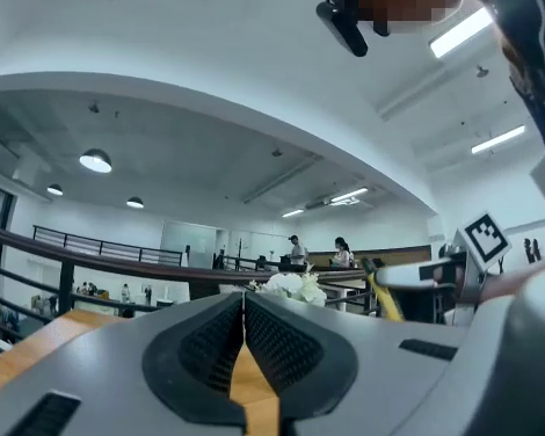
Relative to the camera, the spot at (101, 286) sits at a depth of 4.23 metres.
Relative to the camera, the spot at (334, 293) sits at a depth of 2.53 metres.
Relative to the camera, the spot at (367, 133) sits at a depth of 2.12 metres.
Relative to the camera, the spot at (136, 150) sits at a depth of 3.49 metres.
